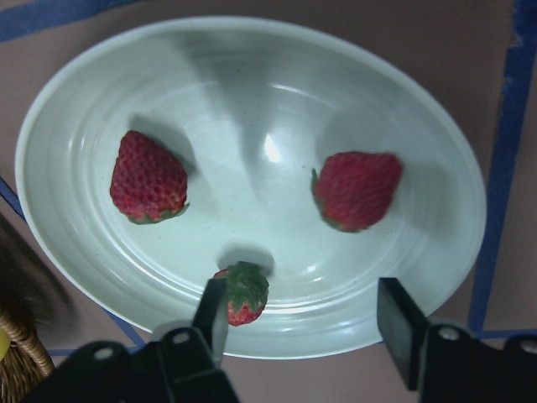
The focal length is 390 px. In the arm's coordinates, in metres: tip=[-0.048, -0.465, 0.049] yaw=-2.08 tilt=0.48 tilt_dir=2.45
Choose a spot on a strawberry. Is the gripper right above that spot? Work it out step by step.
Strawberry: at (148, 188)
Going straight down, the gripper lands at: (307, 228)
Gap right in the image ≈ -0.062 m
Gap up in the image ≈ 0.040 m
Image right, in the arm's axes = (cos(yaw), sin(yaw)) = (cos(-2.08), sin(-2.08)) = (-0.487, -0.873)
Image up, in the arm's axes = (-sin(yaw), cos(yaw)) = (0.873, -0.487)
Move = gap right × image right + gap up × image up = -0.062 × (-0.487, -0.873) + 0.040 × (0.873, -0.487) = (0.065, 0.035) m
Target = tip + move = (-0.048, -0.465) + (0.065, 0.035) = (0.017, -0.430) m
Length of the move = √(0.065² + 0.035²) = 0.074 m
Lined up (within 0.02 m)? 0.074 ≥ 0.02, so no
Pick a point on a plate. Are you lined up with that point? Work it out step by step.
Plate: at (252, 100)
Going straight down, the gripper lands at: (307, 228)
Gap right in the image ≈ -0.022 m
Gap up in the image ≈ 0.069 m
Image right, in the arm's axes = (cos(yaw), sin(yaw)) = (cos(-2.08), sin(-2.08)) = (-0.487, -0.873)
Image up, in the arm's axes = (-sin(yaw), cos(yaw)) = (0.873, -0.487)
Move = gap right × image right + gap up × image up = -0.022 × (-0.487, -0.873) + 0.069 × (0.873, -0.487) = (0.071, -0.014) m
Target = tip + move = (-0.048, -0.465) + (0.071, -0.014) = (0.023, -0.479) m
Length of the move = √(0.071² + (-0.014)²) = 0.072 m
Lined up (within 0.02 m)? 0.072 ≥ 0.02, so no
